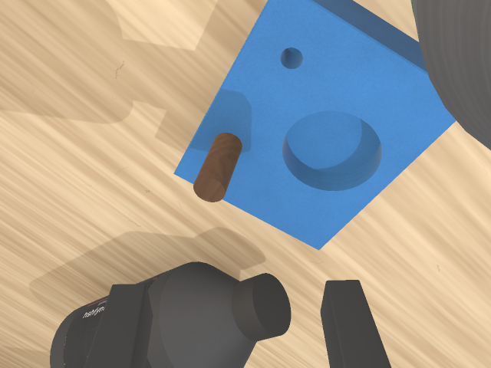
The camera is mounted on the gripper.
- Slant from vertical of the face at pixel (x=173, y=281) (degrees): 6 deg
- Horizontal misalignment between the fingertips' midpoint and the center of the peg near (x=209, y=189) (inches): 0.8 inches
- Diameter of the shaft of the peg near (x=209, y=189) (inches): 0.4 inches
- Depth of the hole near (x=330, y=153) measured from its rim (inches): 0.5 inches
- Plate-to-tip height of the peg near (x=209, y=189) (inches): 1.1 inches
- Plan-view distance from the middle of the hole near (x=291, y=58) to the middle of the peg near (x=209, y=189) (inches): 1.7 inches
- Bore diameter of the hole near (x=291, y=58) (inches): 0.3 inches
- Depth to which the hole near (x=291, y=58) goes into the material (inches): 0.5 inches
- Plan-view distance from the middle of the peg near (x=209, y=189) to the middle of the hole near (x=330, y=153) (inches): 1.6 inches
